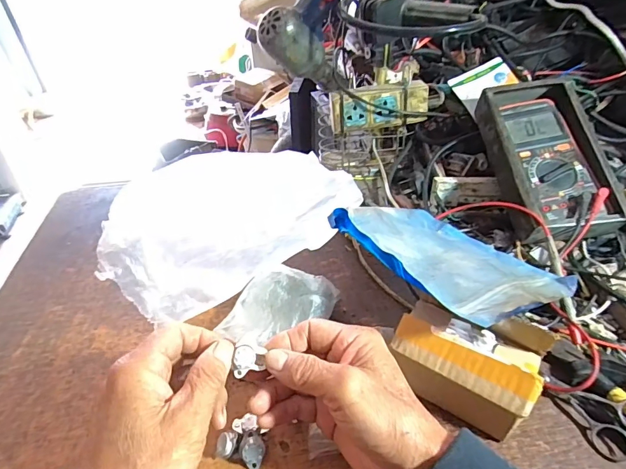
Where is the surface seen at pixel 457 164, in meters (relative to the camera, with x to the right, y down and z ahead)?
(0.211, -0.103, 0.616)

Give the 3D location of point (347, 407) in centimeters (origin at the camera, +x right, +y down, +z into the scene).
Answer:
(2.1, 10.8, 25.9)

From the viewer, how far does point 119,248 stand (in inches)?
15.06

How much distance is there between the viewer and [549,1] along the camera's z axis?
765 millimetres

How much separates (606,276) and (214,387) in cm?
41.8

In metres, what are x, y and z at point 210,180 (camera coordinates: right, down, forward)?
(-0.134, -0.070, 0.536)

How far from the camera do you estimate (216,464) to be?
323mm

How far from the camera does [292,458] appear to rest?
0.33 metres

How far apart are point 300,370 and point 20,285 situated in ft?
1.30

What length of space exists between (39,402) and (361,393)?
30.1 centimetres

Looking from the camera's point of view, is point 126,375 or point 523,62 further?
point 523,62

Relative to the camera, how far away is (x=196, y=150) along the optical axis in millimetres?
2395

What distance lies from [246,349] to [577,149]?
48.3cm

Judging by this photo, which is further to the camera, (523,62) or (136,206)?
(523,62)

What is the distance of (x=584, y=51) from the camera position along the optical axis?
30.19 inches

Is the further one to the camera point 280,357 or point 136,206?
point 136,206

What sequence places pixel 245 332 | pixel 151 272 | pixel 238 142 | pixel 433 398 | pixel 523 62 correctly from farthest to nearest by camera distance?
1. pixel 238 142
2. pixel 523 62
3. pixel 151 272
4. pixel 245 332
5. pixel 433 398

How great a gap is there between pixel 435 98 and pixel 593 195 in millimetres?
253

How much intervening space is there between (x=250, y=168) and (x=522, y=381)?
1.276ft

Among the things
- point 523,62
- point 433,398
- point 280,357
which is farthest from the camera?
point 523,62

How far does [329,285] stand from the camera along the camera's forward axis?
1.427ft

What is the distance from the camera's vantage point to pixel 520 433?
1.139 feet

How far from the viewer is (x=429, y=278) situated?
37.9 centimetres
